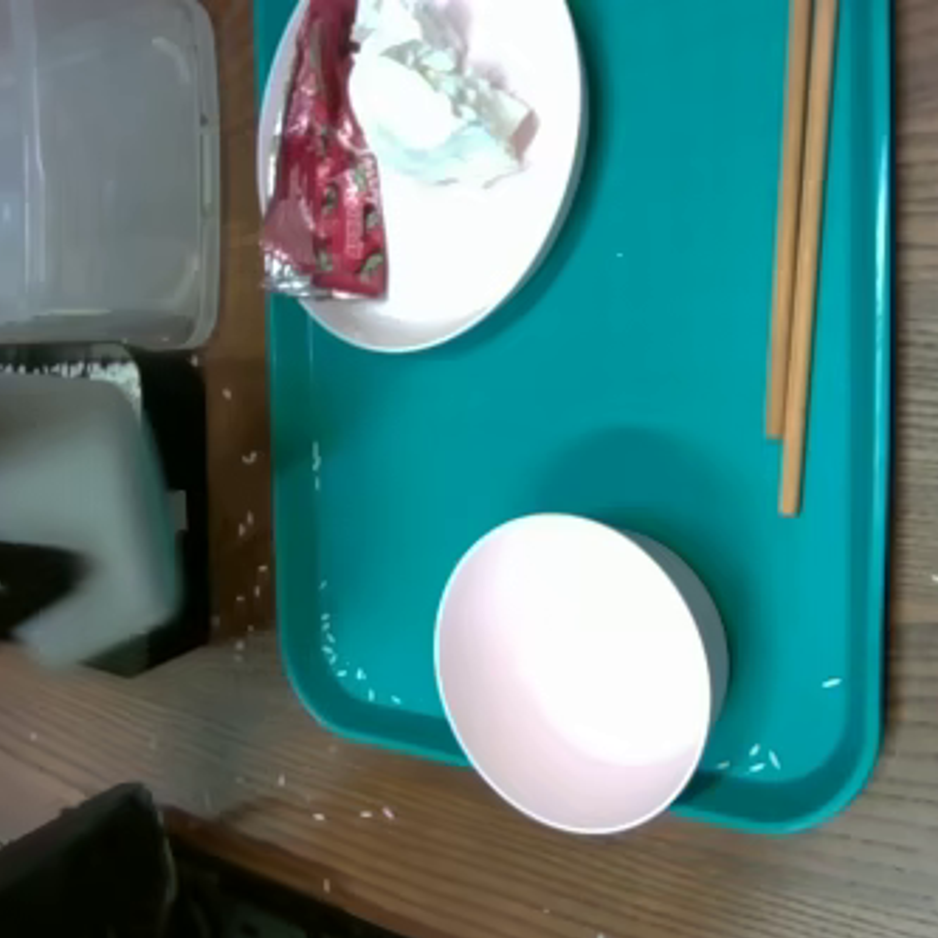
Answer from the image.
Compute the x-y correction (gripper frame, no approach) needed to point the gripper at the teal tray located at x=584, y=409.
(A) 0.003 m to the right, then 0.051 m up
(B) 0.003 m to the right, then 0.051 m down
(B)
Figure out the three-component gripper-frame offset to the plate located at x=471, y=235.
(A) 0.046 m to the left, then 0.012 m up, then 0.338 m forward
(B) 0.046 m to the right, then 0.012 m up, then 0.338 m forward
(A)
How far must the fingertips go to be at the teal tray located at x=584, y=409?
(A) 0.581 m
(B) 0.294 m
(B)
